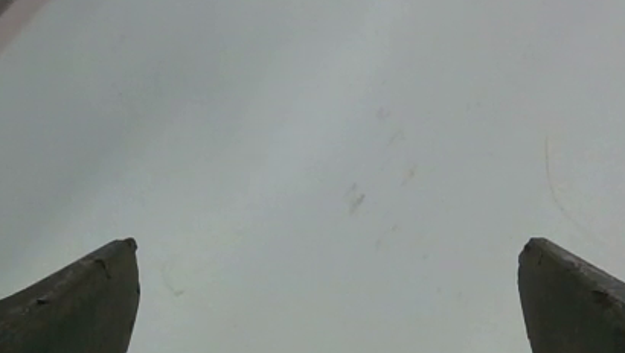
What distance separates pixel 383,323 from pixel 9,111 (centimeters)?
It's about 19.9 cm.
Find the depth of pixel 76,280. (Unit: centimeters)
Around 12.1 cm.
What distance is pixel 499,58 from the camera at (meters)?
Its depth is about 0.335 m.
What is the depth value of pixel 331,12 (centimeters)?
I'd say 32.5 cm.
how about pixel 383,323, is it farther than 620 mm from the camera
No.
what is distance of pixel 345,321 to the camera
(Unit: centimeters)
Approximately 31.3 cm.
